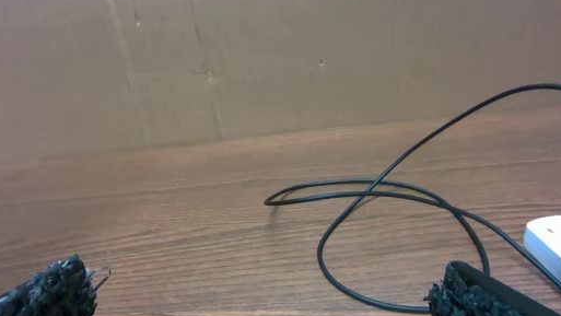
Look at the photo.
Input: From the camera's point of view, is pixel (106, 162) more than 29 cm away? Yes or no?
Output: yes
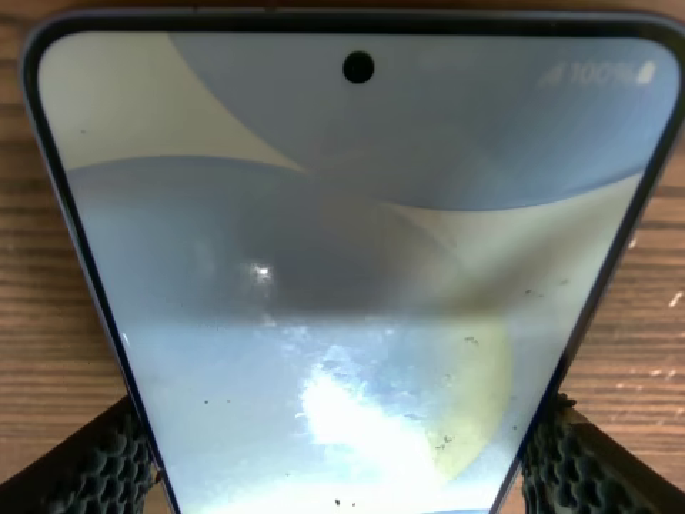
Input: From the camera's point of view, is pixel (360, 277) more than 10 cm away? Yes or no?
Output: no
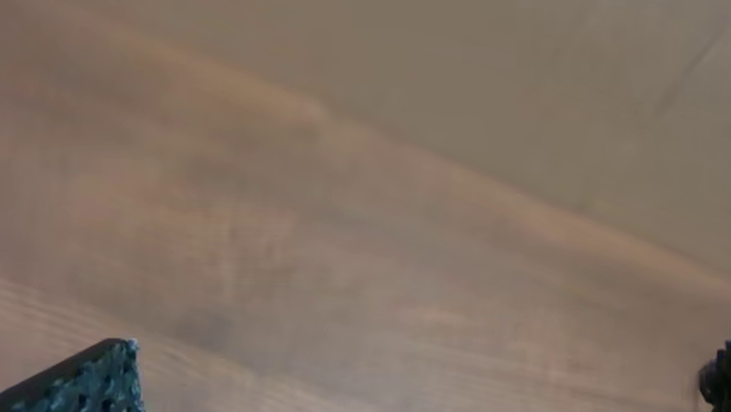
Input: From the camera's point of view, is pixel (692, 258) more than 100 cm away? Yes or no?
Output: no
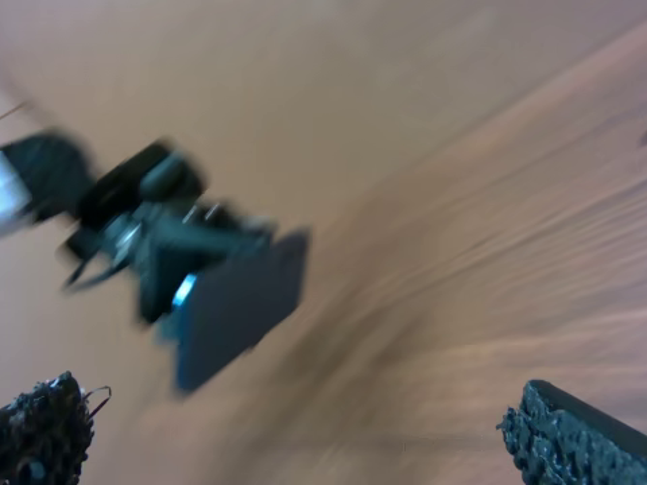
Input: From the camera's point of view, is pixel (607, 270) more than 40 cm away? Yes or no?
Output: no
